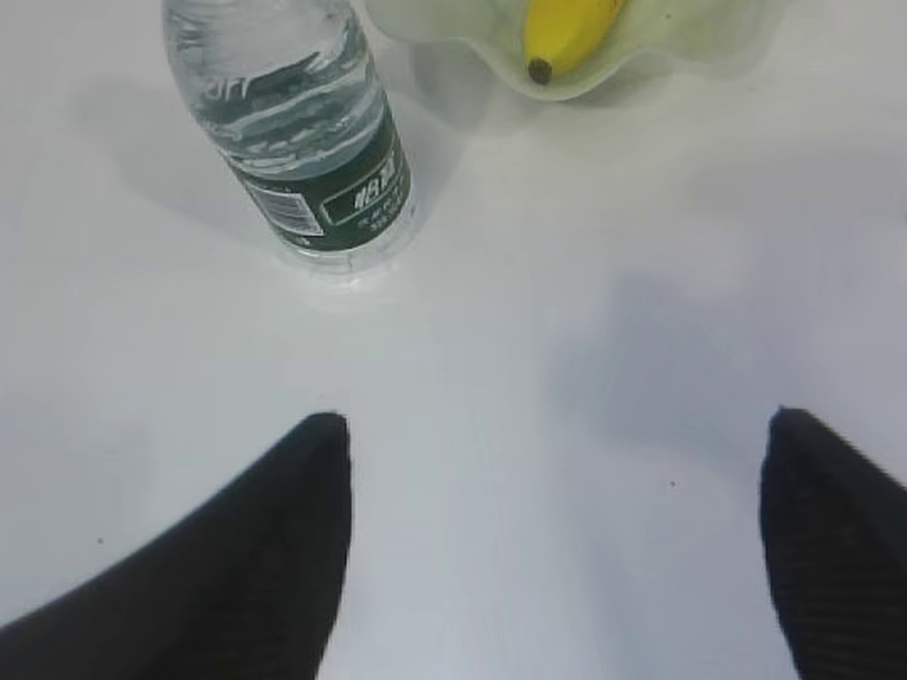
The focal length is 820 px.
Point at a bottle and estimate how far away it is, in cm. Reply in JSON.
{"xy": [271, 61], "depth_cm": 23.4}
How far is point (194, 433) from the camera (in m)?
0.316
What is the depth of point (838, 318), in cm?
33.3
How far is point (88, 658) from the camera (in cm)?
6.4
